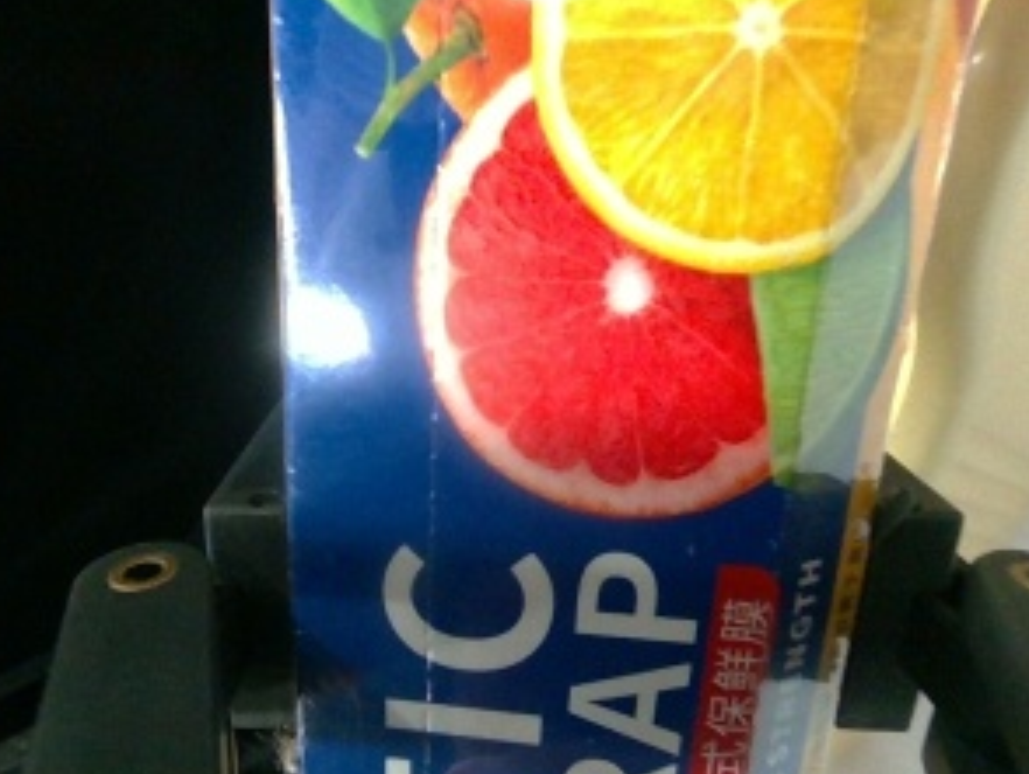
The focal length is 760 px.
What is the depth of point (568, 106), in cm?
4.5
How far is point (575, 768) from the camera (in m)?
0.06
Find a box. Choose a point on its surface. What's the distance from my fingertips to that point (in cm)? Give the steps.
Where the fingertips would meet: pixel (527, 446), depth ≈ 11.2 cm
Box: pixel (607, 183), depth ≈ 4.6 cm
Ahead = object depth - fingertip depth = 4.6 - 11.2 = -6.6 cm
Right of the fingertips ≈ 0.0 cm
Down from the fingertips ≈ -2.0 cm
Total distance = √(ahead² + right² + down²) = √((-6.6)² + 0.0² + (-2.0)²) = 6.9 cm
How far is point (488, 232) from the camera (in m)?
0.05
